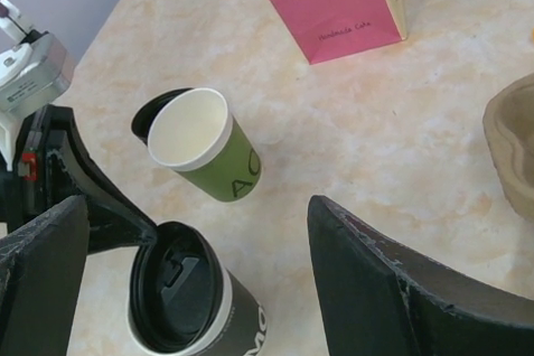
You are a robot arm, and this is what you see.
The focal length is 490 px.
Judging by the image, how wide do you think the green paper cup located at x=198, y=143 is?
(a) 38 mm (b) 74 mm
(b) 74 mm
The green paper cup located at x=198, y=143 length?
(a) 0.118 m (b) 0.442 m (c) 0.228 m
(a) 0.118 m
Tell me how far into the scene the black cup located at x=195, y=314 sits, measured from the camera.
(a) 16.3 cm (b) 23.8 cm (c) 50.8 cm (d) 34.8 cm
(d) 34.8 cm
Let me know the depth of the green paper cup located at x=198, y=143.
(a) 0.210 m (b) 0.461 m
(b) 0.461 m
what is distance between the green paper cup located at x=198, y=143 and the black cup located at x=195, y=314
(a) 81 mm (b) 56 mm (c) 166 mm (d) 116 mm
(c) 166 mm
